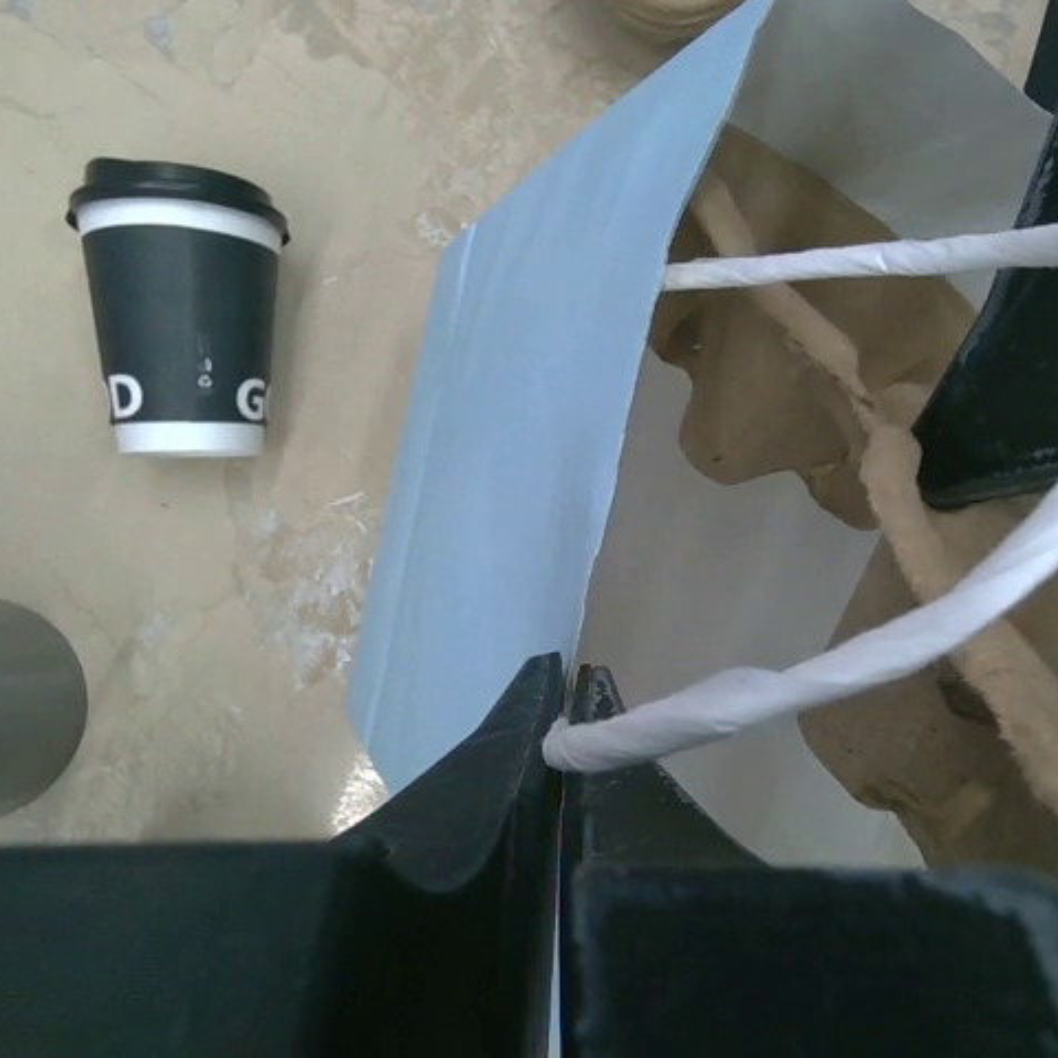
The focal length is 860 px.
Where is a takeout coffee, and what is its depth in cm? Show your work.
Position in the image: (179, 309)
Endpoints: (165, 455), (181, 164)
Apparent size = sqrt((181 - 165)^2 + (455 - 164)^2) = 291 px
Physical size: about 12.0 cm
Distance from the camera = focal length * physical size / apparent size = 860 * 12.0 / 291 = 35.5 cm
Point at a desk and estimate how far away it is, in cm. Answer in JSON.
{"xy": [29, 508], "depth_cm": 41.6}
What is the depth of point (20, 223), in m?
0.429
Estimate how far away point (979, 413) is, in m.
0.129
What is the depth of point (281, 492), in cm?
42.8
